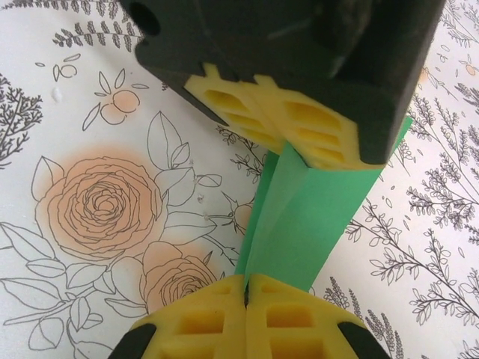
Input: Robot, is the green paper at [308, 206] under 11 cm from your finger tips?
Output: Yes.
